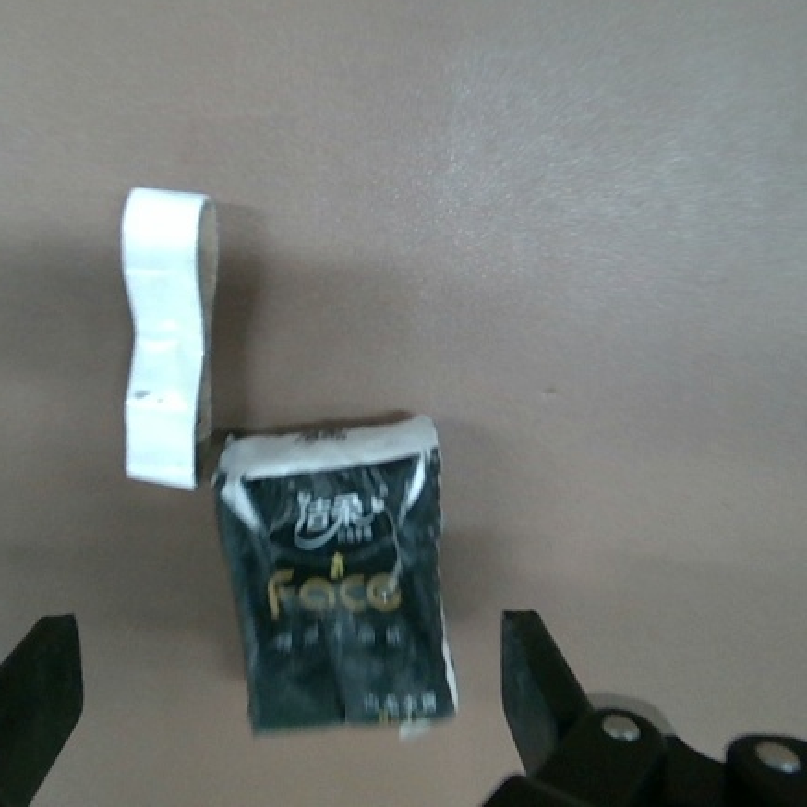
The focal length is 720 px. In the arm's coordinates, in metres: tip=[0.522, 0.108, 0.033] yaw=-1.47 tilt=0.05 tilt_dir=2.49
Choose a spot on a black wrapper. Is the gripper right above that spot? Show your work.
Black wrapper: pixel (338, 569)
Spot straight below the gripper: (292, 623)
Offset right in the image: about 0.011 m
Offset up in the image: about 0.013 m
Image right, in the arm's axes = (cos(yaw), sin(yaw)) = (cos(-1.47), sin(-1.47)) = (0.101, -0.995)
Image up, in the arm's axes = (-sin(yaw), cos(yaw)) = (0.995, 0.101)
Move = offset right * image right + offset up * image up = 0.011 * (0.101, -0.995) + 0.013 * (0.995, 0.101) = (0.014, -0.010) m
Goal = tip + move = (0.522, 0.108) + (0.014, -0.010) = (0.536, 0.098) m
Distance to move = sqrt(0.014^2 + (-0.010)^2) = 0.017 m
Lined up (within 0.02 m)? 0.017 < 0.02, so yes
